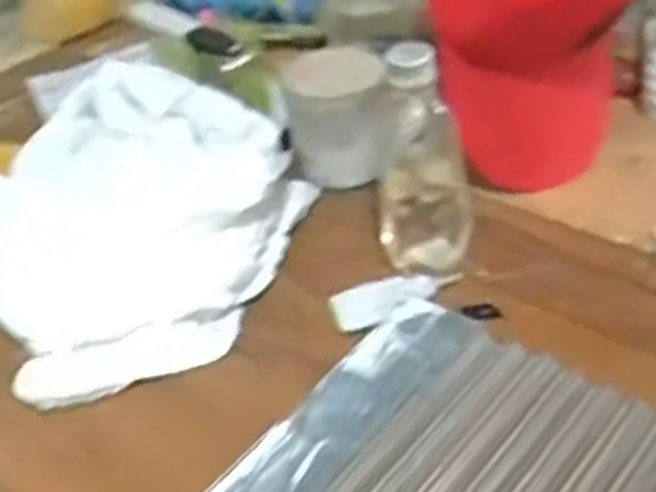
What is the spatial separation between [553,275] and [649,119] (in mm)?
243

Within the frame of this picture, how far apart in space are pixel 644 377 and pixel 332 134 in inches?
12.51

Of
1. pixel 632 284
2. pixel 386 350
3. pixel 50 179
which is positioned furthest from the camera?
pixel 50 179

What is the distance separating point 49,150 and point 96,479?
0.279 metres

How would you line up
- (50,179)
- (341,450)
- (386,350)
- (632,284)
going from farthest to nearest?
(50,179)
(632,284)
(386,350)
(341,450)

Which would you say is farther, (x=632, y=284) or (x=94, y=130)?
(x=94, y=130)

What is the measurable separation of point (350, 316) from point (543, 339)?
12.9cm

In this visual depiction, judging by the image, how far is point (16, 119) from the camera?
1.005 m

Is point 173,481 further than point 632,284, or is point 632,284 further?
point 632,284

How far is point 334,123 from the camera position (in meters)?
0.776

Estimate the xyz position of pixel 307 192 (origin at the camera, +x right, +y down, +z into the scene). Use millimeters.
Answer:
(-16, -42, 774)

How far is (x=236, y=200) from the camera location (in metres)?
0.710

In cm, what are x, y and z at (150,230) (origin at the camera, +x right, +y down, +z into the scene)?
(-12.9, -1.1, 71.7)

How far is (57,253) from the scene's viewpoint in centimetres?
71.4

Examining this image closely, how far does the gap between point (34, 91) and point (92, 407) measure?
1.627ft

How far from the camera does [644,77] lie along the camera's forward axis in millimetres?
853

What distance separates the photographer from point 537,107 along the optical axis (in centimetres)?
73.7

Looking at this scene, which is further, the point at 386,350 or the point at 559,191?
the point at 559,191

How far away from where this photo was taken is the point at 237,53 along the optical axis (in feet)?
2.700

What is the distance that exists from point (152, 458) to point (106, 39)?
588mm

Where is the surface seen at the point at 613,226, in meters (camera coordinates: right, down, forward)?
(0.219, -0.015, 0.736)

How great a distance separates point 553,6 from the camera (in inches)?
28.34

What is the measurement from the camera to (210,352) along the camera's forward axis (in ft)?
2.133
